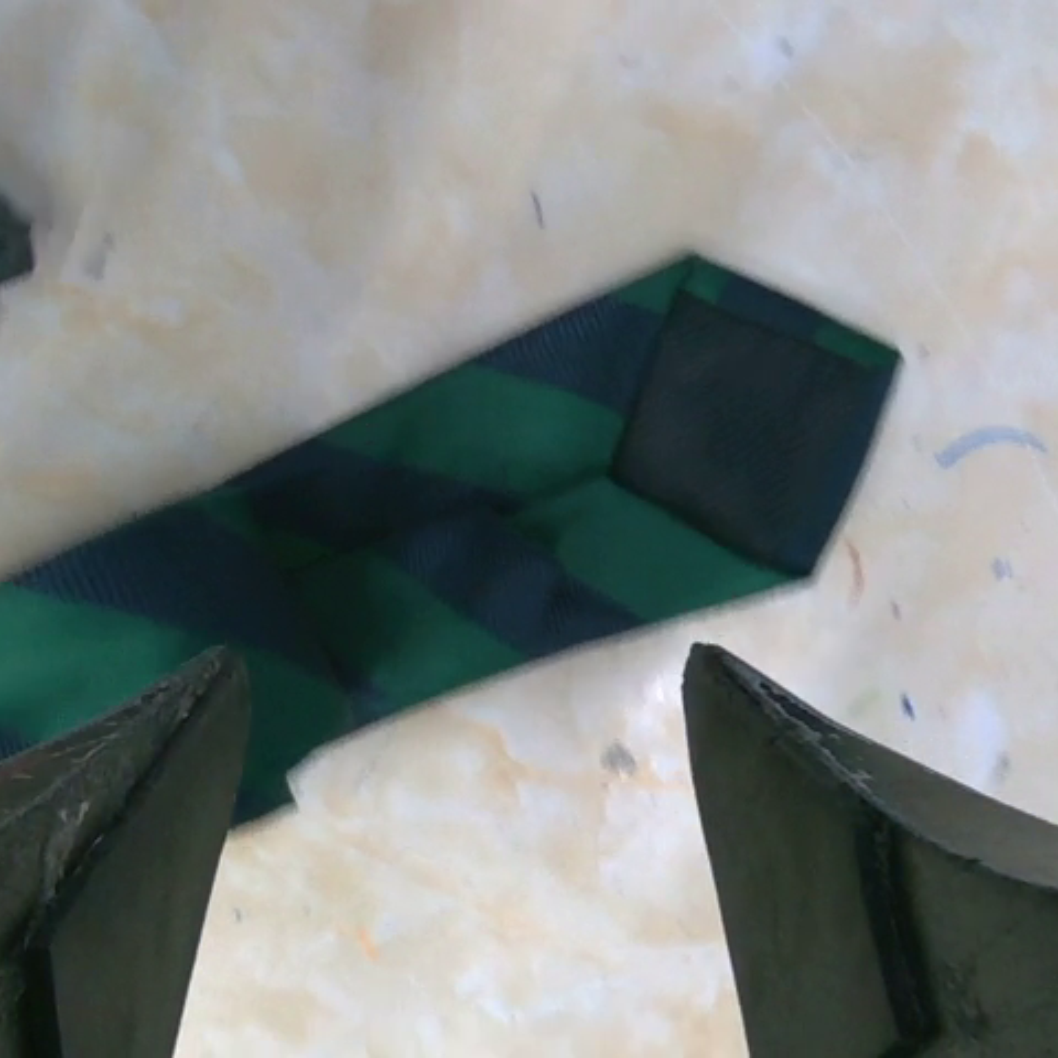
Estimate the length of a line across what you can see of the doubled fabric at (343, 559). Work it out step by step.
True size ≈ 5.9 cm
Edges: (294, 447), (408, 706)
Size in pixels = sqrt((408 - 294)^2 + (706 - 447)^2) = 283 px
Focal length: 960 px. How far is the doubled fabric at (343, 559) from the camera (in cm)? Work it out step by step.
Depth = focal length * true size / size in pixels = 960 * 5.9 / 283 = 20.0 cm
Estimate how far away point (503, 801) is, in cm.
21.6
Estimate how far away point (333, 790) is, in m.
0.218
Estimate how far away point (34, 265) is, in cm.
19.7
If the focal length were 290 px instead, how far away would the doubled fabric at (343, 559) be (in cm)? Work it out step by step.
Depth = focal length * true size / size in pixels = 290 * 5.9 / 283 = 6.0 cm
